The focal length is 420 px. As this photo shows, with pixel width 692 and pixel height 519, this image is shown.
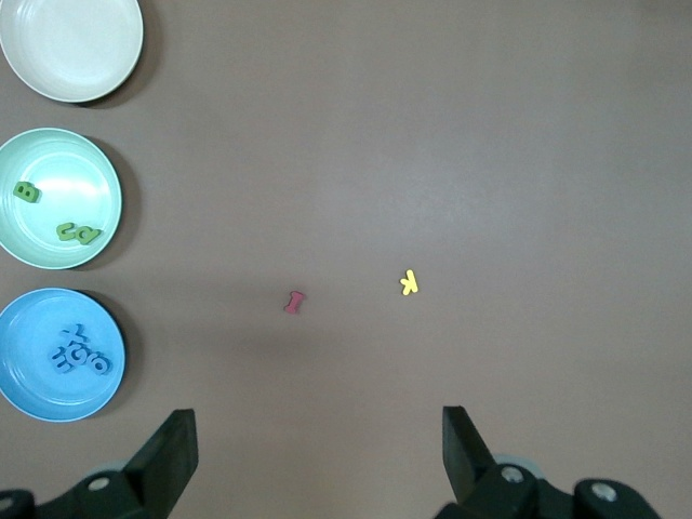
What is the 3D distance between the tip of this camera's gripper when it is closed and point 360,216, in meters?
0.46

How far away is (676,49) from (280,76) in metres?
0.56

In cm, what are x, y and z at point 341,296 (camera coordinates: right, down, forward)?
(-1.1, 5.2, 61.3)

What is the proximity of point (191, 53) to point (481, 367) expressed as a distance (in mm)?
619

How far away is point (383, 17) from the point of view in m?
0.58

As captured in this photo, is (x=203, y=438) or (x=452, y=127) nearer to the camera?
(x=452, y=127)

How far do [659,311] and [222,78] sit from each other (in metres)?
0.72

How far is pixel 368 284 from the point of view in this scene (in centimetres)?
61.1

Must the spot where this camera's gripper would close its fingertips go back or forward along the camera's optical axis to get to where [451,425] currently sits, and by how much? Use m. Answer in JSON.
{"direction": "back", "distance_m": 0.029}

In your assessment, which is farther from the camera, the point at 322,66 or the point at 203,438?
the point at 203,438

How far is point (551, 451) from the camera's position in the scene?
0.62 meters

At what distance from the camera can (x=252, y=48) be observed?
0.59m

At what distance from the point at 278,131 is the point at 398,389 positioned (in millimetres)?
416

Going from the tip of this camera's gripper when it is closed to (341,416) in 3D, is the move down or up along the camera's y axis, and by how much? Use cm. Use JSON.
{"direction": "down", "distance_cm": 17.3}

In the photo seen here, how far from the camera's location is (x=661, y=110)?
0.58 meters

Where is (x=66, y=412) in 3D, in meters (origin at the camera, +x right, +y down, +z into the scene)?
(-0.419, 0.225, 0.616)

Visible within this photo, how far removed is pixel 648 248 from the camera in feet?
1.96

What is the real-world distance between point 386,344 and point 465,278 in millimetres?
150

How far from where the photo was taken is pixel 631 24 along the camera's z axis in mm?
578

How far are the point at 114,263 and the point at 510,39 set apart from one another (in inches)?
25.89

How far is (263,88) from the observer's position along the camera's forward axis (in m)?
0.59

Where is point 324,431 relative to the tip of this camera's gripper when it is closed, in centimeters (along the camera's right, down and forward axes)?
(-2.4, 19.7, 46.3)

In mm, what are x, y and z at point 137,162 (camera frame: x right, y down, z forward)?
(-307, -144, 606)

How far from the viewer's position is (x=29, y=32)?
590 millimetres
